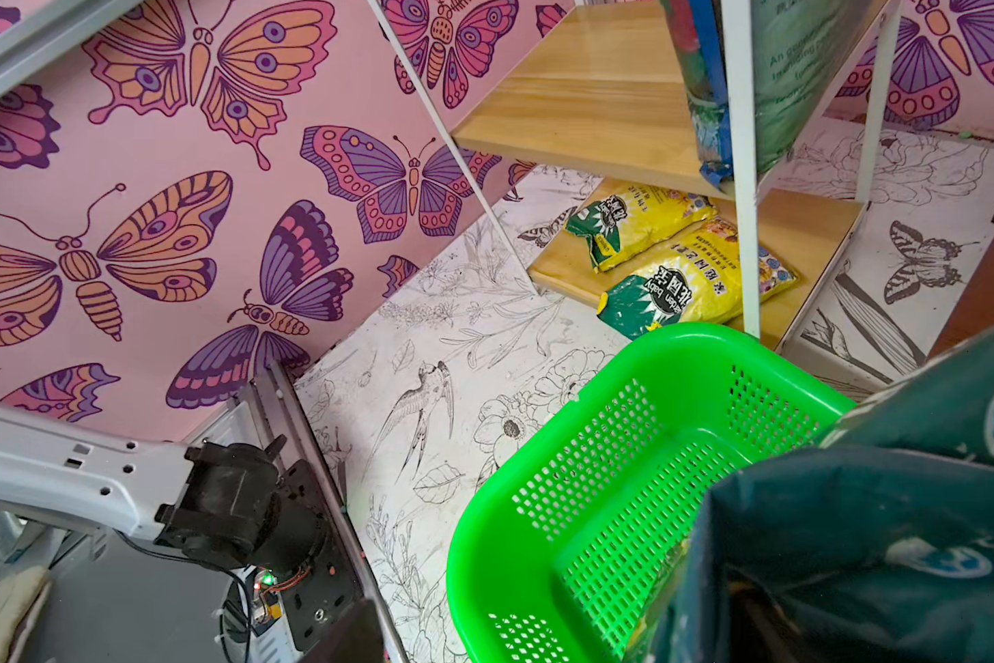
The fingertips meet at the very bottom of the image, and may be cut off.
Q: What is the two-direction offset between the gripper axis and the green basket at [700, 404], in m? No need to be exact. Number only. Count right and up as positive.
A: [0.12, -0.11]
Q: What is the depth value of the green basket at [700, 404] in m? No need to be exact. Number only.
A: 0.38
